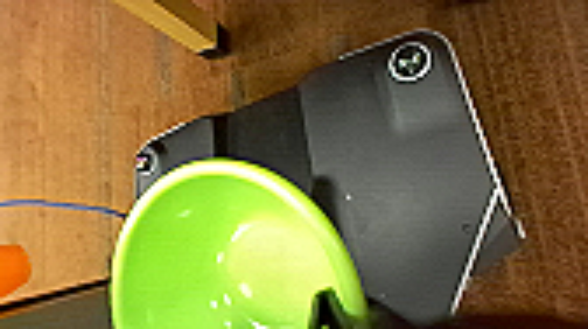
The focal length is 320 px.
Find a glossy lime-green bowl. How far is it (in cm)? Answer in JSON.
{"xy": [232, 250], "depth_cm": 16.6}
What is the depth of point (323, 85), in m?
0.48
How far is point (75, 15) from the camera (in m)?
1.34
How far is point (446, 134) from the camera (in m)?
0.39
